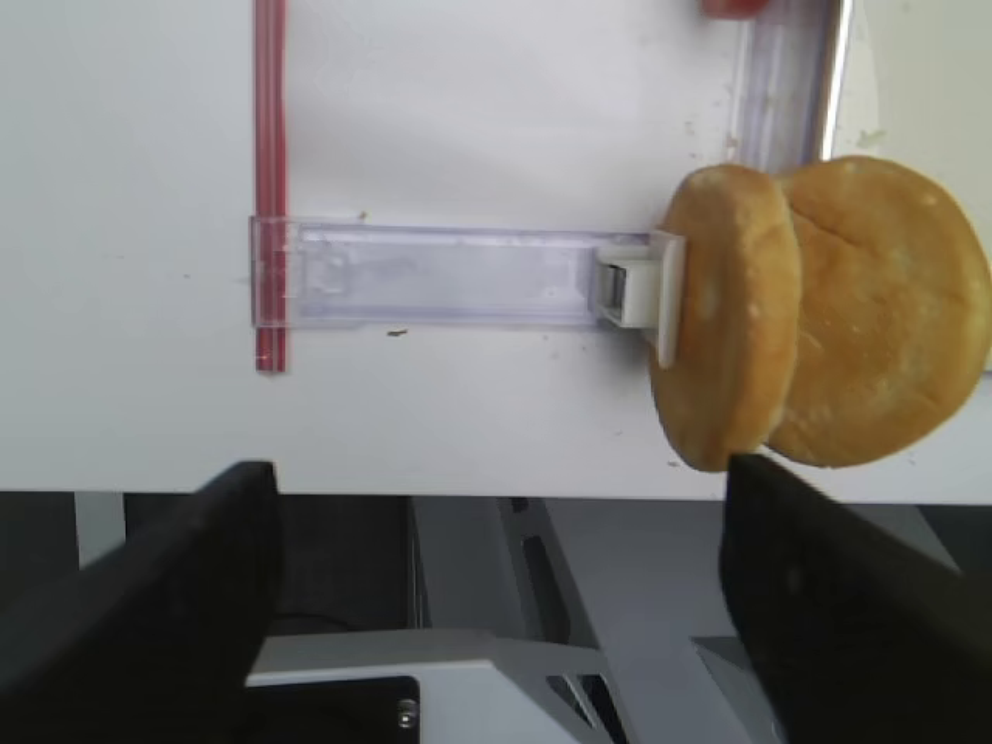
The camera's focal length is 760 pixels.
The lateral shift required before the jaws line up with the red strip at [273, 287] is 7.9 centimetres left.
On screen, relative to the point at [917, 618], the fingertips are higher.
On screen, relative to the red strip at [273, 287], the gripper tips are lower.
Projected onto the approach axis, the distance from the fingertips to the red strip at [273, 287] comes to 15.5 centimetres.
